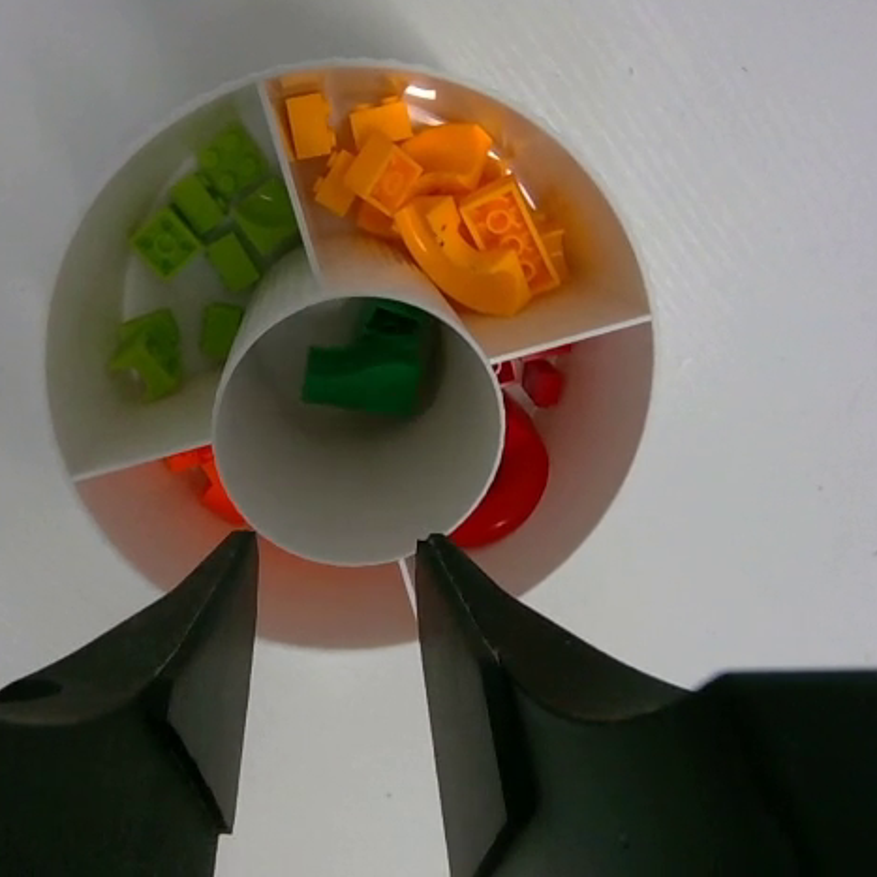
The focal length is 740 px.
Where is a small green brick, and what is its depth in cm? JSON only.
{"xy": [192, 200], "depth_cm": 21.5}
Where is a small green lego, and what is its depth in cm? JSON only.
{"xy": [162, 239], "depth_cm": 21.6}
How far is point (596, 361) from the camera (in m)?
0.209
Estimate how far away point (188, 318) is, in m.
0.235
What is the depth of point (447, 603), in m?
0.104
